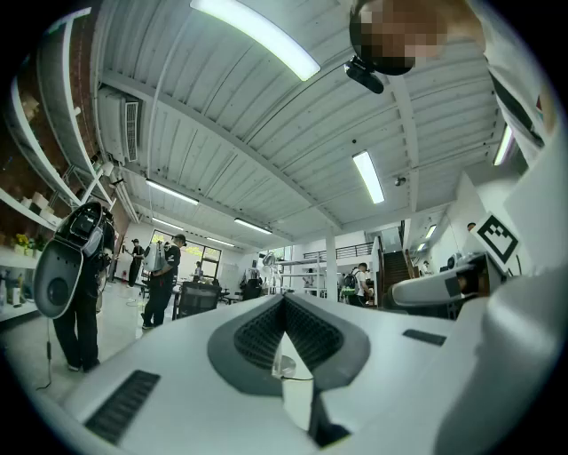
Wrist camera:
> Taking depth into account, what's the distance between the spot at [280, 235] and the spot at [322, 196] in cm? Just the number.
220
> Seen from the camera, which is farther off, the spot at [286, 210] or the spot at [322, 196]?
spot at [286, 210]
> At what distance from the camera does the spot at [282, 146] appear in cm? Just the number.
175
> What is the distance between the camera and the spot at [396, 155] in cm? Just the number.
154
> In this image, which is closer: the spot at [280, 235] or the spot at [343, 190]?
spot at [343, 190]
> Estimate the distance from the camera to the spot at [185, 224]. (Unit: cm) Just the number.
398
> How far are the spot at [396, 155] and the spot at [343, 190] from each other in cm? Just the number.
114
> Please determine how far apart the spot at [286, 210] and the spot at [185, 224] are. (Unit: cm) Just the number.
351
